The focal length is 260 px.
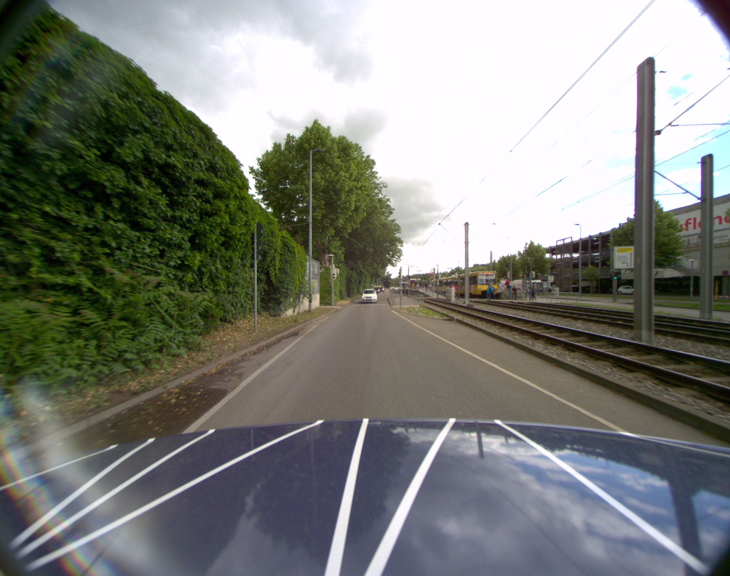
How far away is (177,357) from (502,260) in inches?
2664

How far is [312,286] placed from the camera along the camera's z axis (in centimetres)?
1592

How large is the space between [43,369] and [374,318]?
11613mm

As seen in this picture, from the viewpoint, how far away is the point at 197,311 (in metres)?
5.73

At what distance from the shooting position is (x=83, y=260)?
3.69 m

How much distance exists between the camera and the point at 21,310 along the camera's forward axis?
3.17 m

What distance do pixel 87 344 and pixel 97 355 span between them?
0.64 ft

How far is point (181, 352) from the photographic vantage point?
16.4ft

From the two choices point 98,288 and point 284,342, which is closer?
point 98,288

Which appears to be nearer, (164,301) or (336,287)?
(164,301)

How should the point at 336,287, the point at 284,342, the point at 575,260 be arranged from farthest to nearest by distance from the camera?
1. the point at 575,260
2. the point at 336,287
3. the point at 284,342

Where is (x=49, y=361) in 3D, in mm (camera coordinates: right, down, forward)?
(-3813, 848, 3081)

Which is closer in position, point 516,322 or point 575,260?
point 516,322

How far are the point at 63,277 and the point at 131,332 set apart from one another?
4.06ft

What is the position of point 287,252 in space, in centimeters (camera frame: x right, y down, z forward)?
(-363, -175, 1172)

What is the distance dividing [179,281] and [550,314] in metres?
15.7

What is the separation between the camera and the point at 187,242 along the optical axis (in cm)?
530

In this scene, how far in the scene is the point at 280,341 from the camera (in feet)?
27.6

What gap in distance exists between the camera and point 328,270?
23.5 metres

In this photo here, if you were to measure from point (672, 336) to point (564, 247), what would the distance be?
2349 inches

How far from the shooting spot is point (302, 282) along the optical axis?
14361mm

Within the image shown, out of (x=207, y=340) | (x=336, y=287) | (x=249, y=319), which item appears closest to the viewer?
(x=207, y=340)

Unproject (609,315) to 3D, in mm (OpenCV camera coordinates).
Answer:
(12405, 1278, 13063)
